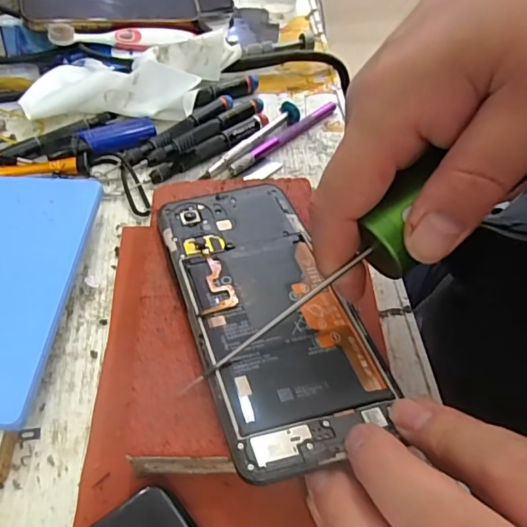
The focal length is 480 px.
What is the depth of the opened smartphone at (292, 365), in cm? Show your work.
Opposite edges: (234, 188), (324, 467)
Real size parallel to the image plane ~ 13.9 cm
Size in pixels = sqrt((324 - 234)**2 + (467 - 188)**2) = 293 px
Distance = focal length * real size / size in pixels = 480 * 13.9 / 293 = 22.8 cm
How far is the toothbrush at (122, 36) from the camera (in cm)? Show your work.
Opposite edges: (47, 30), (195, 37)
Real size parallel to the image plane ~ 13.4 cm
Size in pixels = sqrt((195 - 47)**2 + (37 - 30)**2) = 148 px
Distance = focal length * real size / size in pixels = 480 * 13.4 / 148 = 43.5 cm
